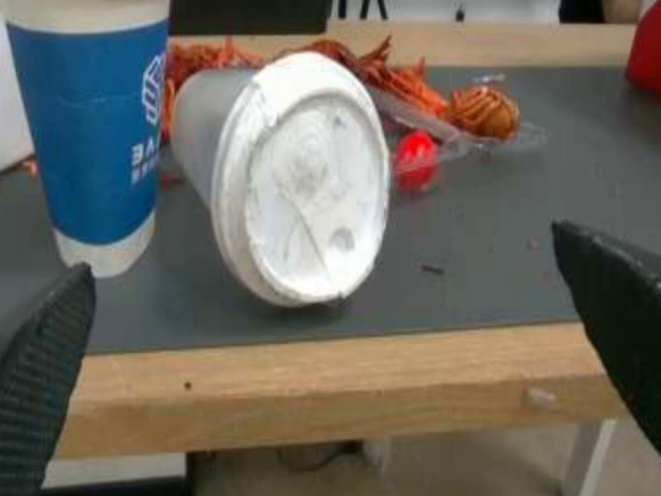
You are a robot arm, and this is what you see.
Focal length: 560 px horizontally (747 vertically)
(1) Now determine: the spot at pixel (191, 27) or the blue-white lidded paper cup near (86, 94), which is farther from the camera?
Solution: The spot at pixel (191, 27)
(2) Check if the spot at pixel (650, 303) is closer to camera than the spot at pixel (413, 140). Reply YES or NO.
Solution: YES
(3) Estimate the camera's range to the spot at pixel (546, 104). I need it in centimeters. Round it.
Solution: 53 cm
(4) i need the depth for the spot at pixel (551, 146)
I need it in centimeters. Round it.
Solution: 44 cm
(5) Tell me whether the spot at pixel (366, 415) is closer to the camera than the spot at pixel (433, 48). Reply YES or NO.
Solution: YES
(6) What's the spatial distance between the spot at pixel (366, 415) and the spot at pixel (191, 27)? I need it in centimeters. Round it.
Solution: 56 cm
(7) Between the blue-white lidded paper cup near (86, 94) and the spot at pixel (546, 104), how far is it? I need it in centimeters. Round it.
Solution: 44 cm
